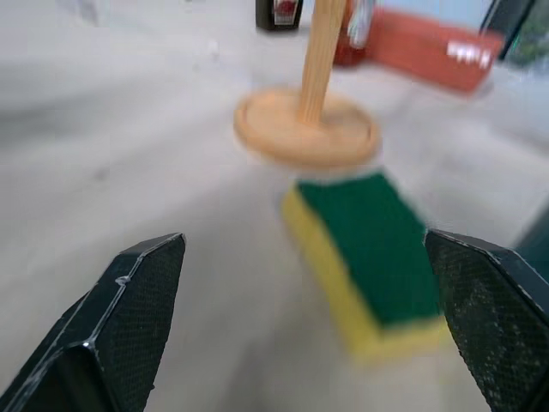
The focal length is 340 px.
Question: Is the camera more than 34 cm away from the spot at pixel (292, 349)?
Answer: No.

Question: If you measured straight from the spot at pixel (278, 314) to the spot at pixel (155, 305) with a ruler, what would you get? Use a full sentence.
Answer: As the crow flies, the spot at pixel (278, 314) to the spot at pixel (155, 305) is 8.6 cm.

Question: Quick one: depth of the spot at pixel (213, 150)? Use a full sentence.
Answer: By my estimate, the spot at pixel (213, 150) is 25.1 cm from the camera.

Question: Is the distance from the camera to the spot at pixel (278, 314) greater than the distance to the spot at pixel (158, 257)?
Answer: Yes.

